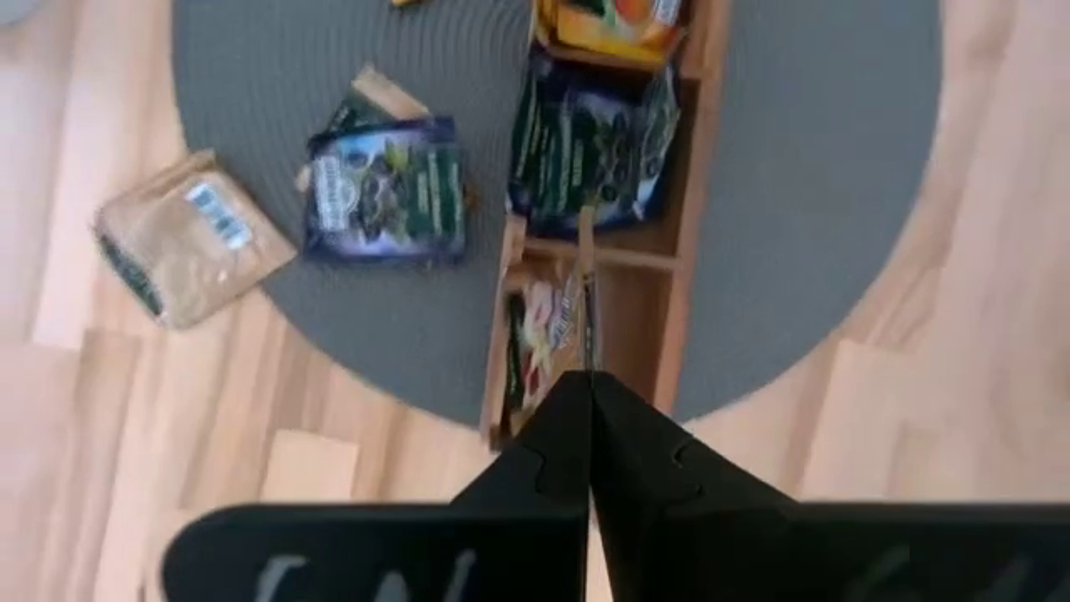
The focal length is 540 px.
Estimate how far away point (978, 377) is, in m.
0.289
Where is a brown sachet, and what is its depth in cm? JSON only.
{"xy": [191, 243], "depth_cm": 24.9}
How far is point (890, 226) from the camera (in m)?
0.276
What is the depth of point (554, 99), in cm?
20.5
